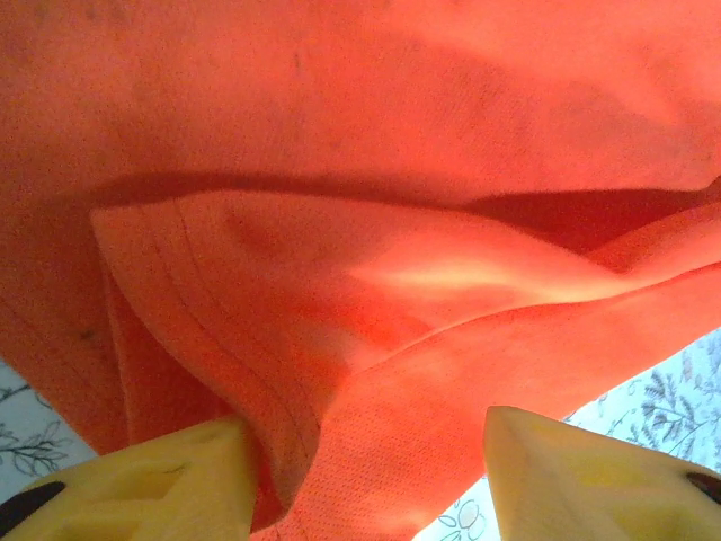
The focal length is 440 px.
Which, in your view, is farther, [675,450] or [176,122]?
[675,450]

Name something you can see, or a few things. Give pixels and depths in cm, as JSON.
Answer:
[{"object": "t-shirt", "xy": [361, 145], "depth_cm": 12.4}]

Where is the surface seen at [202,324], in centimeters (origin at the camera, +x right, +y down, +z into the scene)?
(-3.6, 1.2, 9.8)

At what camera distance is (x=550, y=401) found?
0.536 ft

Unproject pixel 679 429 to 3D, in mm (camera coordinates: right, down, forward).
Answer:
(190, 95, 261)

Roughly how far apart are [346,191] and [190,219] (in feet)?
0.14

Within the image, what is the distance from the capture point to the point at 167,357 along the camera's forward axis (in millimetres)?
99

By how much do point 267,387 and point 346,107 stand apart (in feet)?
0.25

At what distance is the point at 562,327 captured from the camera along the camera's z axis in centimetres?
16.3

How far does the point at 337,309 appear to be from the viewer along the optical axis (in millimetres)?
117

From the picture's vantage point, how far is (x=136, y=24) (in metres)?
0.09

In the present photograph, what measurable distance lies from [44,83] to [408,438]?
0.416ft

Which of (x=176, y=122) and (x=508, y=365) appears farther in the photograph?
(x=508, y=365)

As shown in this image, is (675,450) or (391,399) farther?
(675,450)

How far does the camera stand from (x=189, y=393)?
101 millimetres

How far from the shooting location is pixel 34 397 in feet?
0.30

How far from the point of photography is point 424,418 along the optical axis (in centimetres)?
13.7

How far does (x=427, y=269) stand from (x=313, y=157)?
4.4cm
